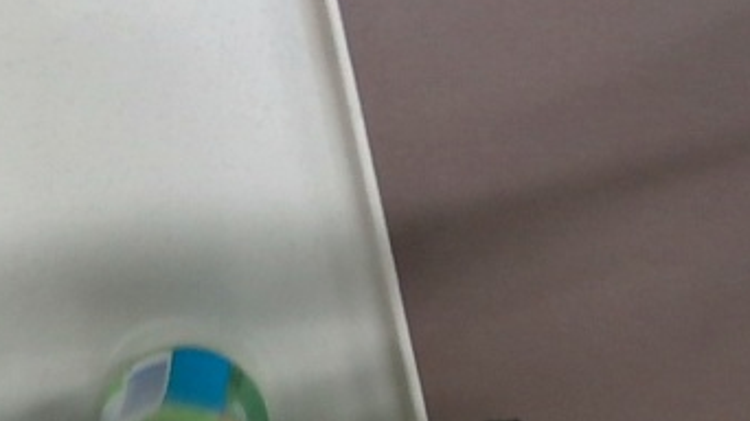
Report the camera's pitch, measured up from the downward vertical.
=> approx. 13°
